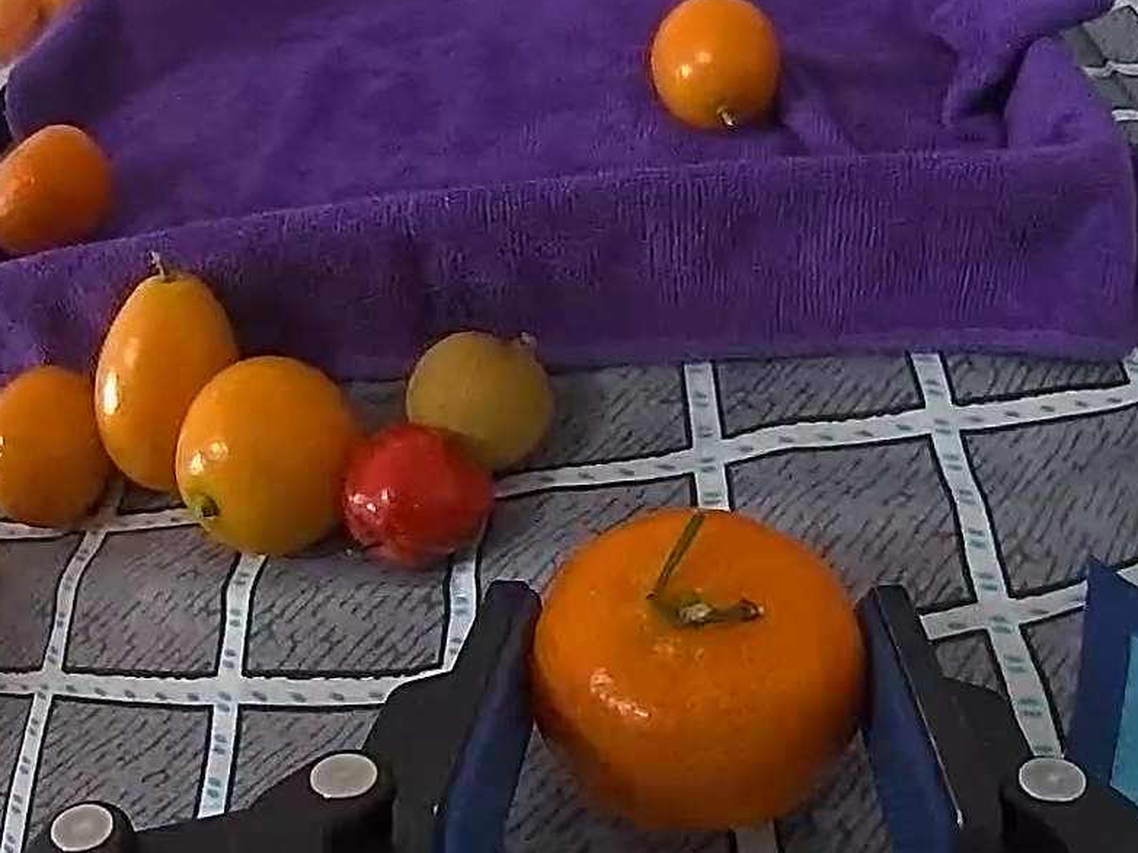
Input: Tracing a straight line with your finger from the red fruit near (416, 497) toward the stemmed tangerine near (696, 668), do you move left or right?
Options: left | right
Output: right
Input: Is this statement false or true: the red fruit near (416, 497) is not to the right of the stemmed tangerine near (696, 668)?
Options: false | true
Output: true
Input: Tearing strips off a print of this image starting at its bottom, which of the stemmed tangerine near (696, 668) or the red fruit near (416, 497) is torn away first?
Options: the red fruit | the stemmed tangerine
Output: the stemmed tangerine
Input: When a scanner sweeps this picture from top to bottom, does it reach the red fruit near (416, 497) later than the small orange near (712, 60)?
Options: no | yes
Output: yes
